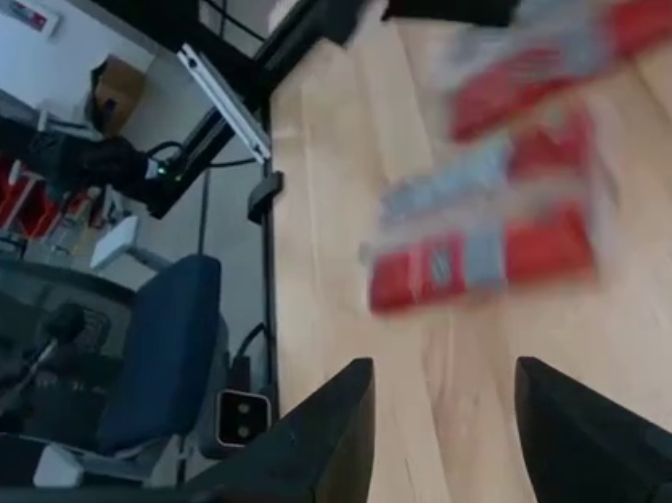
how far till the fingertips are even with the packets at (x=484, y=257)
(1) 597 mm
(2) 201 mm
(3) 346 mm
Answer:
2
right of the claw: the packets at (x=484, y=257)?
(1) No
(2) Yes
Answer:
2
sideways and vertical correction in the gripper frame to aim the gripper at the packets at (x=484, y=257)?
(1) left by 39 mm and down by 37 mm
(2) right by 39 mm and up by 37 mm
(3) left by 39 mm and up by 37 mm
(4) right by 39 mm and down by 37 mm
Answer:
4
